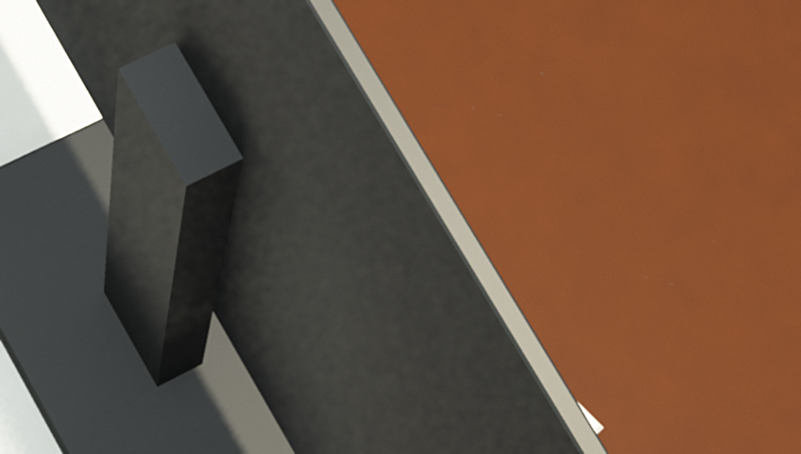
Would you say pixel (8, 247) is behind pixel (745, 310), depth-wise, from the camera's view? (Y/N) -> N
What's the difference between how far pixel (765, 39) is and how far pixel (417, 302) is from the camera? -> roughly 1.52 meters
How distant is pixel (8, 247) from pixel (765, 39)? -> roughly 1.28 meters
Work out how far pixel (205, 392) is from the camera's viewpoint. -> roughly 1.20 meters
